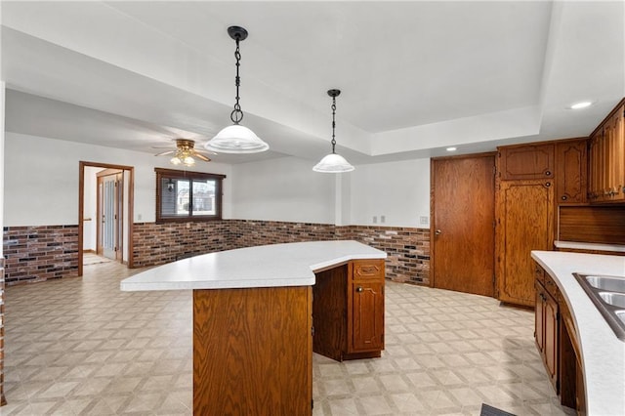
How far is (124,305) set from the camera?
375 cm

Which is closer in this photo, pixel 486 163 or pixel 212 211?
pixel 486 163

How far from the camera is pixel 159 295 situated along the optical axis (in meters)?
4.21

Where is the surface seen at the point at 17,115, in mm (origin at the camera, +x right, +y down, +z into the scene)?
(-3830, -1197, 3709)

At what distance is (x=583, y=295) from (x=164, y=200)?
268 inches

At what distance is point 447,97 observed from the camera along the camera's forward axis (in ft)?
9.91

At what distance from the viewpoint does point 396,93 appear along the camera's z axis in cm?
294

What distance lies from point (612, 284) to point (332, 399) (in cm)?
198

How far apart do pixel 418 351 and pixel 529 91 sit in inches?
107

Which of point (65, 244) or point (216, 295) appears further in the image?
point (65, 244)

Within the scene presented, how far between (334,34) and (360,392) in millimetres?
2505

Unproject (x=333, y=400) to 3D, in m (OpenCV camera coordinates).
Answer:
(0.14, 1.32, 1.96)

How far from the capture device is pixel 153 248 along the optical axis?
611cm

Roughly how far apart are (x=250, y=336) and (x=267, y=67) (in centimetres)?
205

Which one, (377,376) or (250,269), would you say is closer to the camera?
(250,269)

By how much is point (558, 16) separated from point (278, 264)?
2.07 m

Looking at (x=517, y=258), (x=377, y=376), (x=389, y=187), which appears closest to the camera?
(x=377, y=376)

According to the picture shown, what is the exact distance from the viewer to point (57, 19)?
4.97 feet

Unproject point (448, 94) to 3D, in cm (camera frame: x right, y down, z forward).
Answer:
(140, -117, 294)

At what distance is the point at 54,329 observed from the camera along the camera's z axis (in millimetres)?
3000

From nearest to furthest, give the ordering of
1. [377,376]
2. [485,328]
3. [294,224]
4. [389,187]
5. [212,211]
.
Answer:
[377,376] → [485,328] → [389,187] → [294,224] → [212,211]

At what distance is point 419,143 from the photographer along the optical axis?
159 inches

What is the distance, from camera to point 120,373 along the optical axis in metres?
2.25
